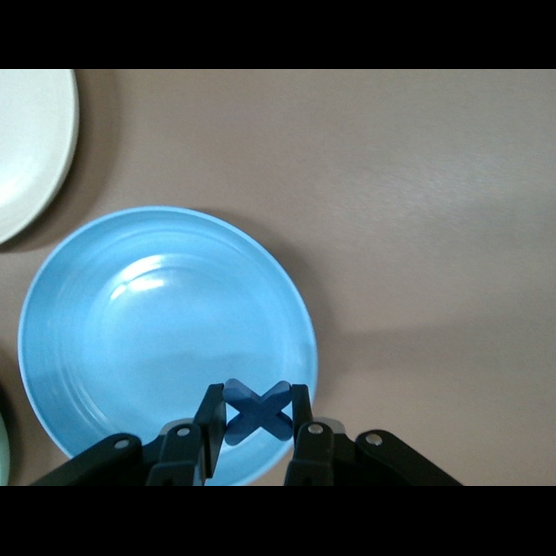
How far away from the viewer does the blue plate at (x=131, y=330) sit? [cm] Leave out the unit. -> 24.2
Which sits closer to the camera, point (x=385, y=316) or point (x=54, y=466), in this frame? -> point (x=385, y=316)
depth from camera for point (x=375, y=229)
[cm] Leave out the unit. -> 22.3
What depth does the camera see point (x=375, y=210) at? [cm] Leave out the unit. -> 22.2
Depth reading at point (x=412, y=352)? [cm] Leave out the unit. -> 23.3
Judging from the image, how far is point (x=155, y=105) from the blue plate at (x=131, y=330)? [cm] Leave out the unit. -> 15.6
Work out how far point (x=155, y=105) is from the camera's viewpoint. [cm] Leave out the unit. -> 22.3
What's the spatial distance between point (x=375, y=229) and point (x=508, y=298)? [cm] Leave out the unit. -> 10.1
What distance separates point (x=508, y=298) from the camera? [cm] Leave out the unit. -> 22.4
